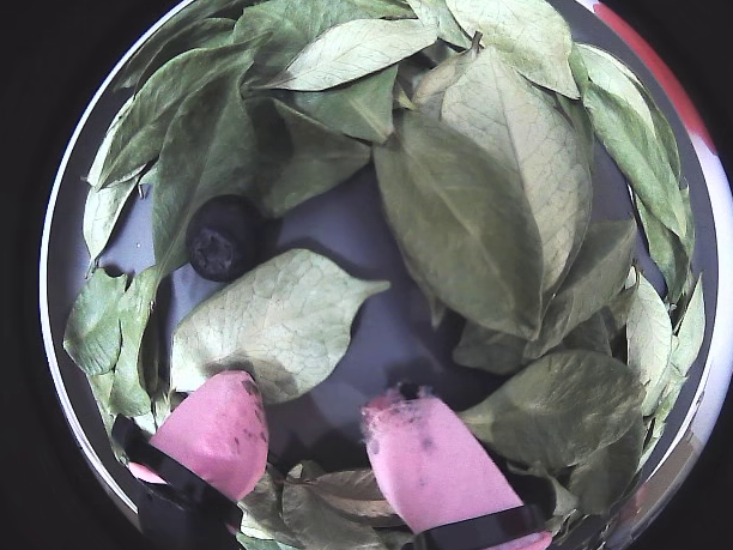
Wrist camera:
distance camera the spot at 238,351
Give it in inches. Around 4.9 inches.
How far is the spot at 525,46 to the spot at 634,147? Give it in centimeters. Close to 3.0 centimeters.
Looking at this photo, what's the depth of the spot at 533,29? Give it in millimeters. Its depth is about 120 millimeters.
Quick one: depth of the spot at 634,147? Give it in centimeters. Estimated at 12.2 centimeters.
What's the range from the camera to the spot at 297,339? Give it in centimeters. It's roughly 12.4 centimeters from the lens.
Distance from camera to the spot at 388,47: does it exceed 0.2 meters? Nope.
